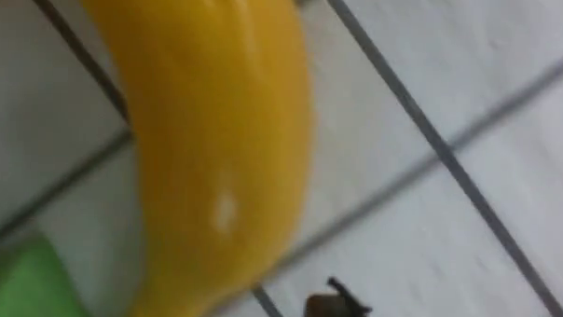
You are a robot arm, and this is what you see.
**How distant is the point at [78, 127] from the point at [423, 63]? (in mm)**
72 millimetres

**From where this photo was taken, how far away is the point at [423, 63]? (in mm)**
172 millimetres

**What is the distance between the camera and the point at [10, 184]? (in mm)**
177 millimetres

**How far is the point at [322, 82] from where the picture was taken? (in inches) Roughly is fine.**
7 inches

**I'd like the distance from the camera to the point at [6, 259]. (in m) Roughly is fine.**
0.17 metres

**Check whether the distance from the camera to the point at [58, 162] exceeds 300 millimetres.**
no

